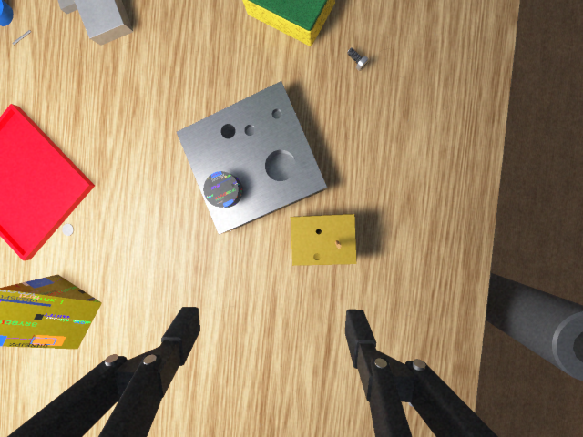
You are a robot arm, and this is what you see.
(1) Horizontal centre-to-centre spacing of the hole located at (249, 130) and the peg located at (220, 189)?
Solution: 3.4 in
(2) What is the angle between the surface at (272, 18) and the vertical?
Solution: 0°
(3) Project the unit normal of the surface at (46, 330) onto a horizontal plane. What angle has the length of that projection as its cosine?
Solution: 46°
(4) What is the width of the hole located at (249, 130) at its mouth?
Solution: 0.6 in
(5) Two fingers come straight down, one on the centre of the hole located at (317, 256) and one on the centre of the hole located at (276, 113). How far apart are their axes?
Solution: 7.7 in
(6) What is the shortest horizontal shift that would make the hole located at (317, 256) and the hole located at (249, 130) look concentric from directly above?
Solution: 7.5 in
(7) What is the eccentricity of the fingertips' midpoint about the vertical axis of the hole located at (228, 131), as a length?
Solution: 7.7 in
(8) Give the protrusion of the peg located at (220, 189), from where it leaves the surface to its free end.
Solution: 0.9 in
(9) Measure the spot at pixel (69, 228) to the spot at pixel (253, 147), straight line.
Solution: 12.7 in
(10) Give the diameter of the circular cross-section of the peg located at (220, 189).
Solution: 1.8 in
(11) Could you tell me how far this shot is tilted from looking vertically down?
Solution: 6°
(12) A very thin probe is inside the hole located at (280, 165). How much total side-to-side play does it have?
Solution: 1.6 in
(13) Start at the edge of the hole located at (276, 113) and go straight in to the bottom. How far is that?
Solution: 0.3 in
